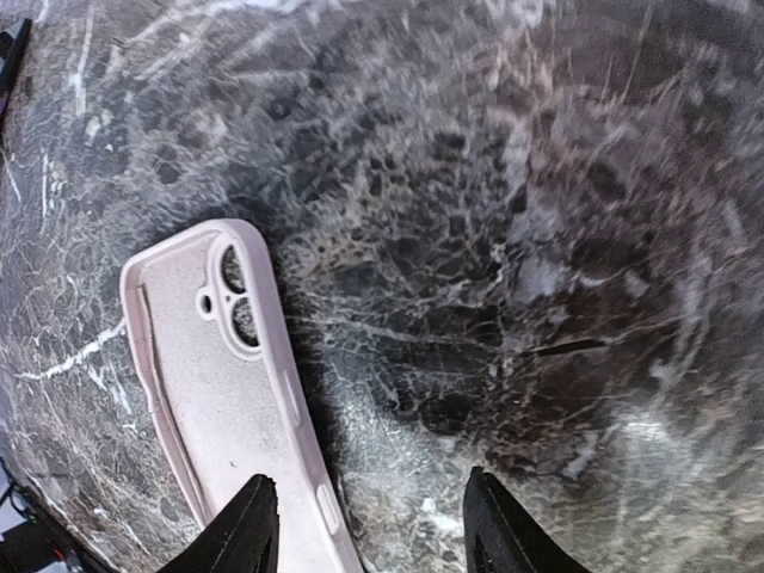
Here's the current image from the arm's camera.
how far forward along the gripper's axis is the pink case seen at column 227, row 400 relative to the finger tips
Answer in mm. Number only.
43
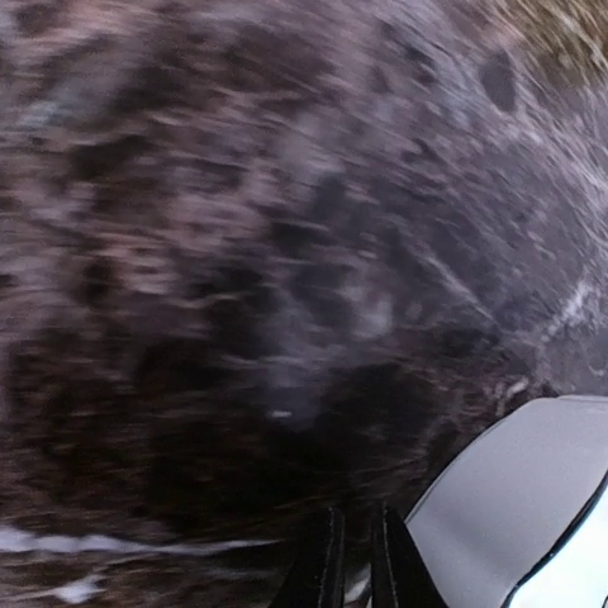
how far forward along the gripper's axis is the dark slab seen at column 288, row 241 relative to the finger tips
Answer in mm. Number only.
11
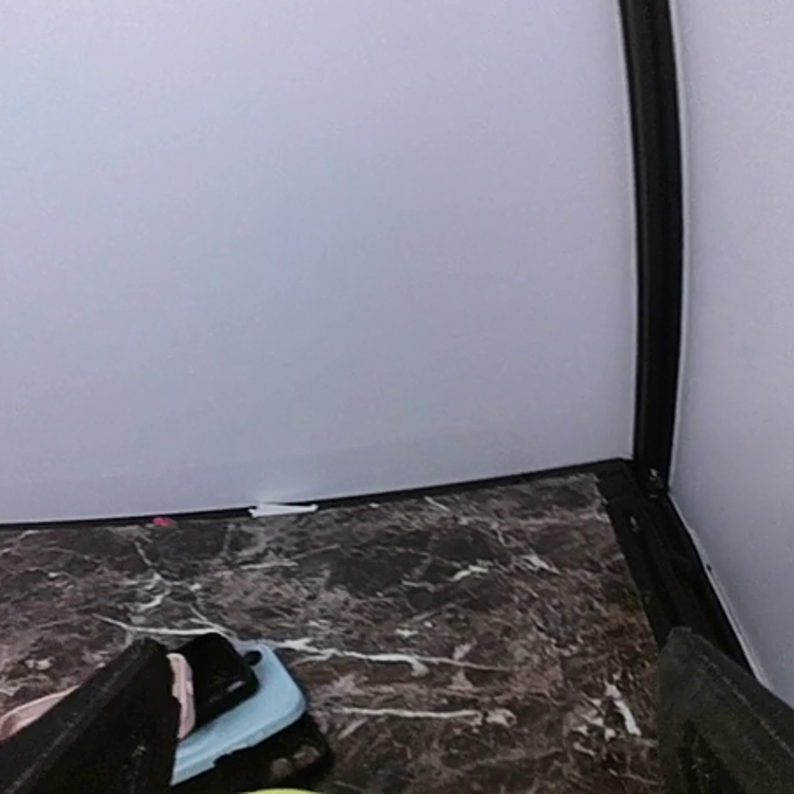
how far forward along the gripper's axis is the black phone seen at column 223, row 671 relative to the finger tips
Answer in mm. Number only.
158
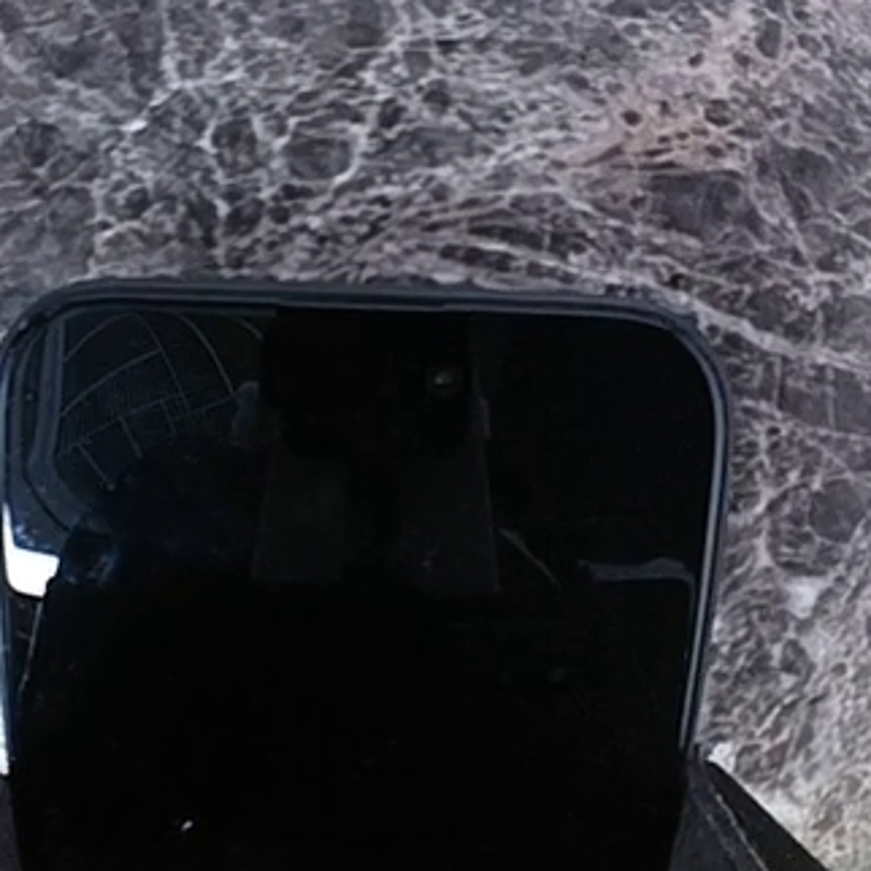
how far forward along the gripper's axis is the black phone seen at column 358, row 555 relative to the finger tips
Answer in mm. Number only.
11
